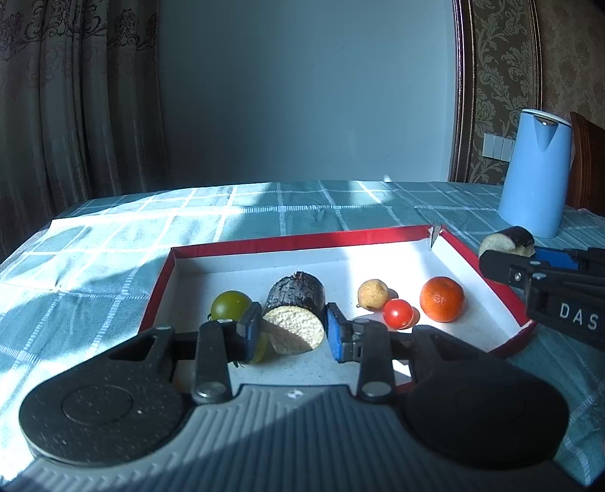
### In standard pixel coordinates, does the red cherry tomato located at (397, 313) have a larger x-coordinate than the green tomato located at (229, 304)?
Yes

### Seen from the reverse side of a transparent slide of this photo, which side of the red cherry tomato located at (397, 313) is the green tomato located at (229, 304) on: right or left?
Right

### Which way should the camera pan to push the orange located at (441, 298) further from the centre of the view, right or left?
Left

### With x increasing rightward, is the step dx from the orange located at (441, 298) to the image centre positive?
No

